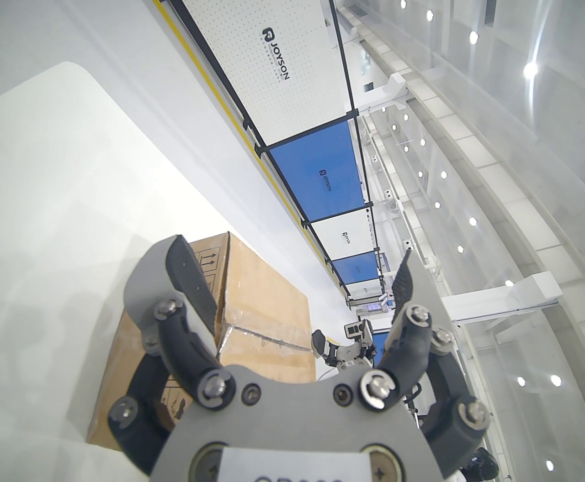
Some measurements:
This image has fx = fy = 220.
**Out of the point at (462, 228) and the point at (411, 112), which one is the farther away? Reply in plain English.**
In this photo, of the point at (462, 228) and the point at (411, 112), the more distant one is the point at (411, 112).

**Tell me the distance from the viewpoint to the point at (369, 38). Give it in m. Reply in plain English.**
The distance between the lens and the point at (369, 38) is 6.28 metres.

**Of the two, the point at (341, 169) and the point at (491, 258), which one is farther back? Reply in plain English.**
Of the point at (341, 169) and the point at (491, 258), the camera is farther from the point at (491, 258).

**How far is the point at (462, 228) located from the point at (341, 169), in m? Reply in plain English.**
Measured point to point, the point at (462, 228) and the point at (341, 169) are 4.46 metres apart.

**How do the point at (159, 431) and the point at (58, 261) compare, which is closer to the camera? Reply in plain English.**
Between the point at (58, 261) and the point at (159, 431), the nearer to the camera turns out to be the point at (159, 431).

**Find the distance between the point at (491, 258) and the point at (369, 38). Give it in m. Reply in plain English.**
The estimated distance from the point at (369, 38) to the point at (491, 258) is 7.10 metres.

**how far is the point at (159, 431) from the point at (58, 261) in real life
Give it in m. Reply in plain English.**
Taking depth into account, the point at (58, 261) and the point at (159, 431) are 0.29 metres apart.

